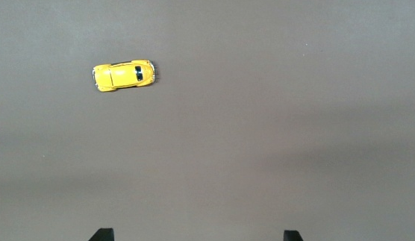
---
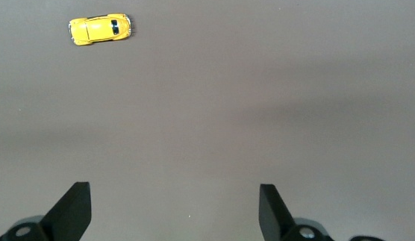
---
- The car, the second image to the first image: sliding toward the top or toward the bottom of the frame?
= toward the bottom
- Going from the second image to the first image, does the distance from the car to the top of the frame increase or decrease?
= increase
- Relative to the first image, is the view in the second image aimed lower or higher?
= lower
